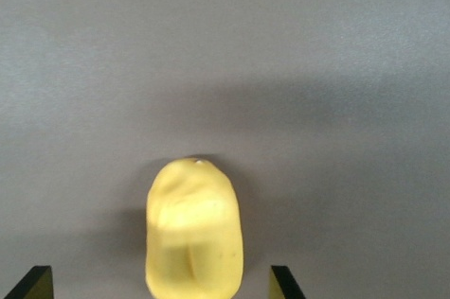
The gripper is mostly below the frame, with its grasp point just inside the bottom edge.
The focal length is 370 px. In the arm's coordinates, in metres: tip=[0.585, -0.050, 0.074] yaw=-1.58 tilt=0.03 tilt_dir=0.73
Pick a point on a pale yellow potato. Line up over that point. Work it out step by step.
Pale yellow potato: pixel (193, 222)
Spot straight below the gripper: (166, 264)
Gap right in the image ≈ 0.015 m
Gap up in the image ≈ 0.023 m
Image right, in the arm's axes = (cos(yaw), sin(yaw)) = (cos(-1.58), sin(-1.58)) = (-0.009, -1.000)
Image up, in the arm's axes = (-sin(yaw), cos(yaw)) = (1.000, -0.009)
Move = gap right × image right + gap up × image up = 0.015 × (-0.009, -1.000) + 0.023 × (1.000, -0.009) = (0.023, -0.015) m
Goal = tip + move = (0.585, -0.050) + (0.023, -0.015) = (0.608, -0.065) m
Distance to move = √(0.023² + (-0.015)²) = 0.027 m
Lined up before the move (within 0.02 m)? 0.027 ≥ 0.02, so no
